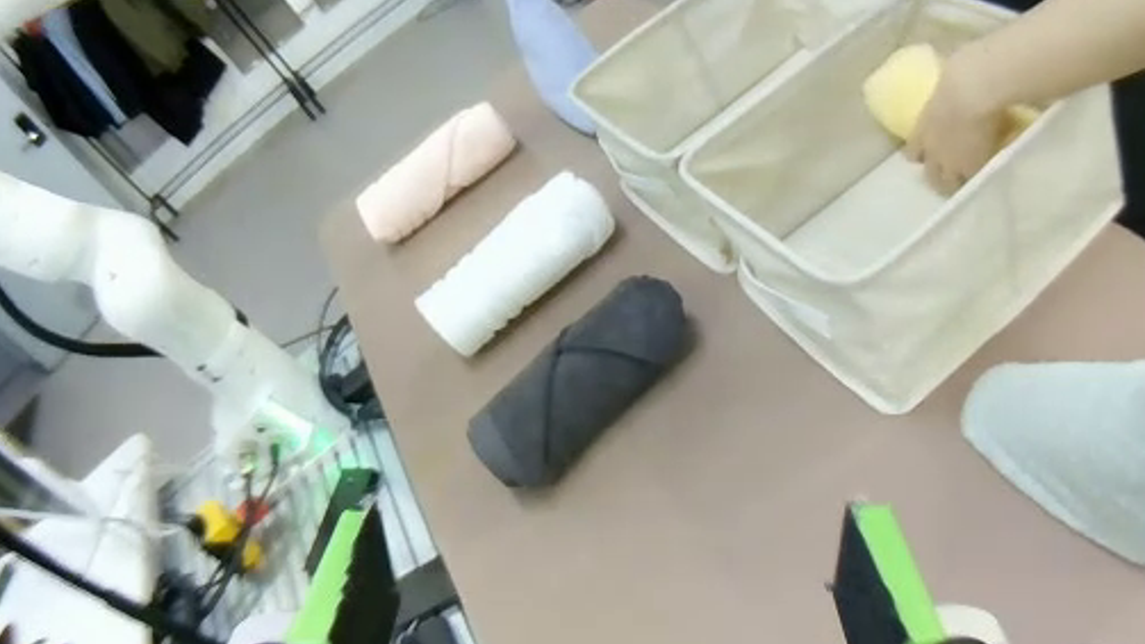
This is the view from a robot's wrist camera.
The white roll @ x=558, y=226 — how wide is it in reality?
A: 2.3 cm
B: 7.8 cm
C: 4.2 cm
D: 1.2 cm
B: 7.8 cm
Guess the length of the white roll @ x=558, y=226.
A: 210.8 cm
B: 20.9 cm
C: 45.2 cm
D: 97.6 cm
B: 20.9 cm
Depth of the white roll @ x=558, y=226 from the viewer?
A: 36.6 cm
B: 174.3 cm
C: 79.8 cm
C: 79.8 cm
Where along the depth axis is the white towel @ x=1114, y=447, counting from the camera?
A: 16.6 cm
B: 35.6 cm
B: 35.6 cm
